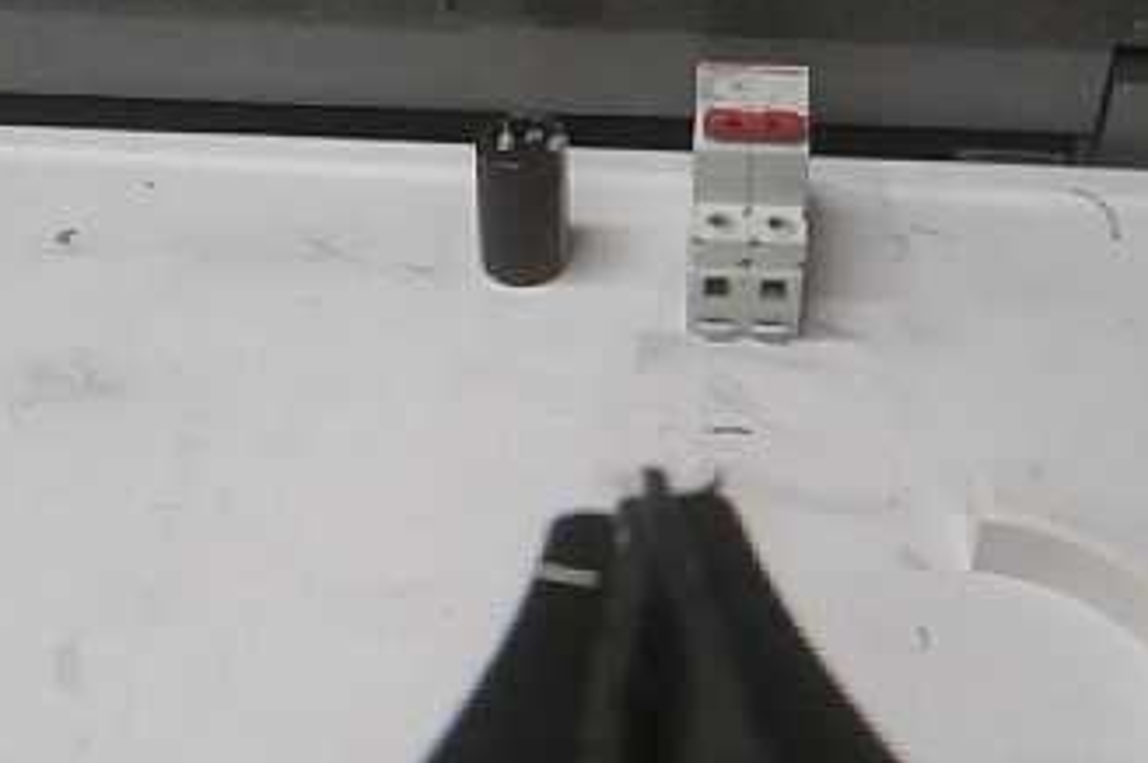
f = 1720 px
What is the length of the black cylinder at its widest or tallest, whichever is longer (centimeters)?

5.7 centimeters

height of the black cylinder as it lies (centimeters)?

5.2 centimeters

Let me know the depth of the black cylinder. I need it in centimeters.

53.6 centimeters

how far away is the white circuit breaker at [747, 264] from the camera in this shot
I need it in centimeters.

52.4 centimeters

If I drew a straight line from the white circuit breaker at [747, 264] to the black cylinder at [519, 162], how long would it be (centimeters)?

7.7 centimeters

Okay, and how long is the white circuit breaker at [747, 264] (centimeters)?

8.4 centimeters

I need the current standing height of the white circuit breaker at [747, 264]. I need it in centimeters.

7.0 centimeters

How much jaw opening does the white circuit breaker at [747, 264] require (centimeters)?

3.4 centimeters

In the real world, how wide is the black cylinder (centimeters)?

2.8 centimeters

